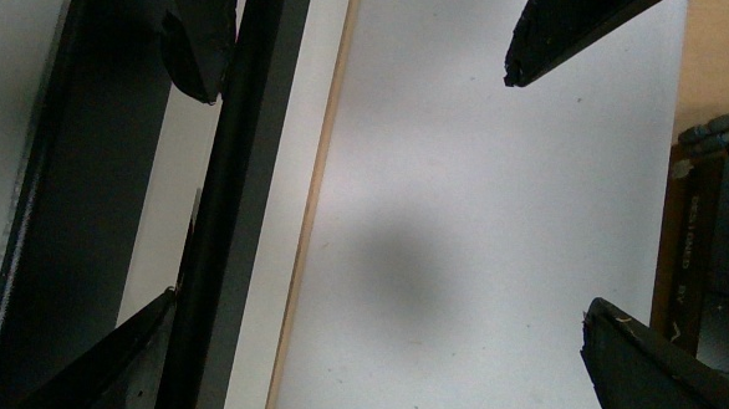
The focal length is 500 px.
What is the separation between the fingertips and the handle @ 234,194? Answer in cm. Roughly 3.6 centimeters.
